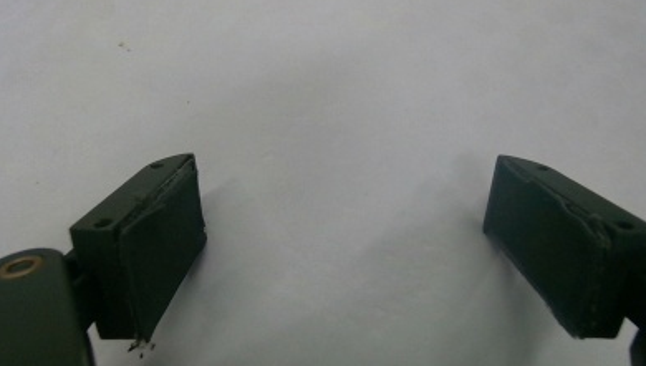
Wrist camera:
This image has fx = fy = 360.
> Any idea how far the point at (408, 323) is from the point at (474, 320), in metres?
0.018m or so.
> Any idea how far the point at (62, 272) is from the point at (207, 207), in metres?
0.049m or so.
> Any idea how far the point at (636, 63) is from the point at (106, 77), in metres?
0.194m or so.
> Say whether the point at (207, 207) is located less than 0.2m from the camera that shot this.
Yes.
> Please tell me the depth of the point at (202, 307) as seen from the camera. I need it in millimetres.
Approximately 95mm.
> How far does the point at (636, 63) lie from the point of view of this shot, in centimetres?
About 13.4cm.
